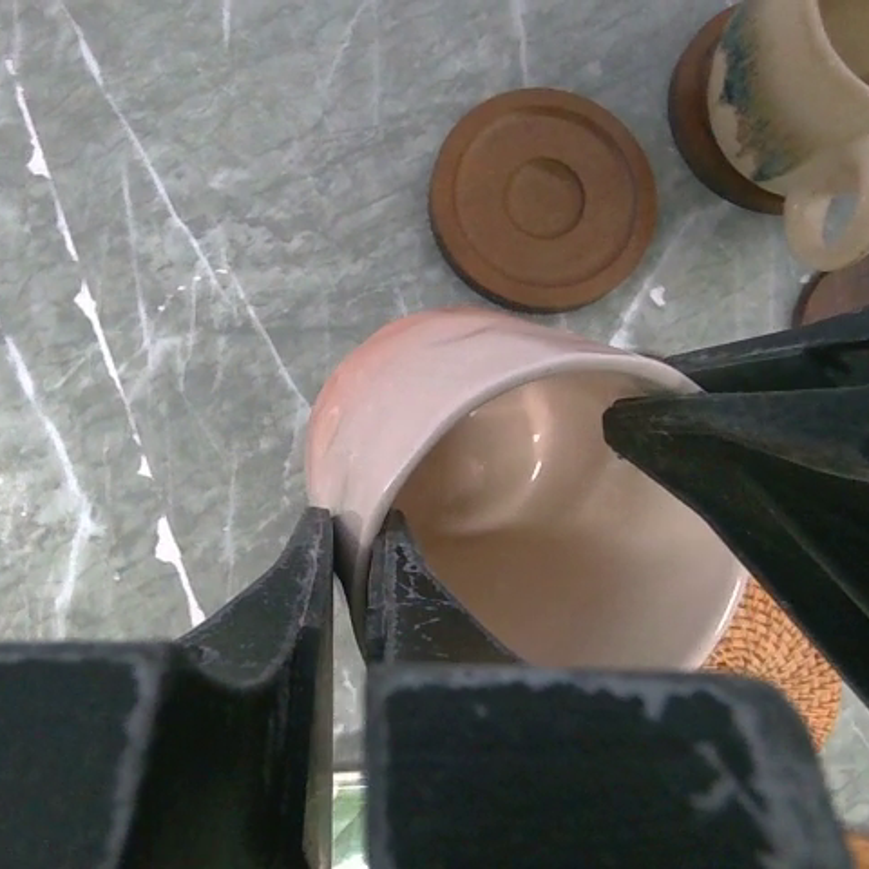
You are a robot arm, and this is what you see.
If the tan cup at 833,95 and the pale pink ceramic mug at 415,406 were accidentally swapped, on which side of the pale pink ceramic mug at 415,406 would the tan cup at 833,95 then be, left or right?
left
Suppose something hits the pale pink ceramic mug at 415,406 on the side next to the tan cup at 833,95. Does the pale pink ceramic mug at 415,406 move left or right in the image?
left
